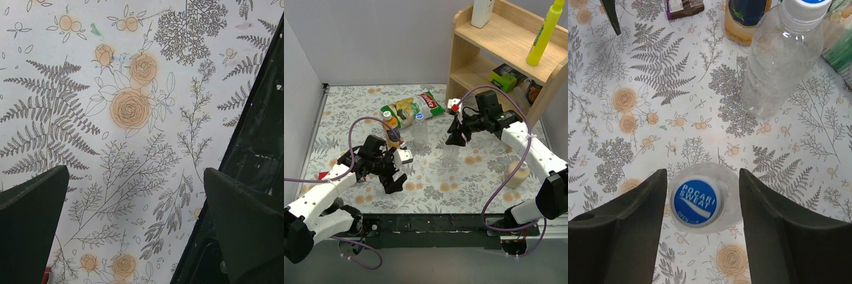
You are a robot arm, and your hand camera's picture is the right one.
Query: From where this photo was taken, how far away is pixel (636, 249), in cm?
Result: 8.3 cm
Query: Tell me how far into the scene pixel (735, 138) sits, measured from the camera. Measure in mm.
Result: 349 mm
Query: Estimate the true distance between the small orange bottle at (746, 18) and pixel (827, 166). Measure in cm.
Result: 23.5 cm
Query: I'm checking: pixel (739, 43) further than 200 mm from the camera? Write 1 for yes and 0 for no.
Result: 1
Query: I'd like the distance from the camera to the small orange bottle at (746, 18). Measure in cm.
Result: 31.0 cm
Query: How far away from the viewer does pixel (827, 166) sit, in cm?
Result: 33.5 cm
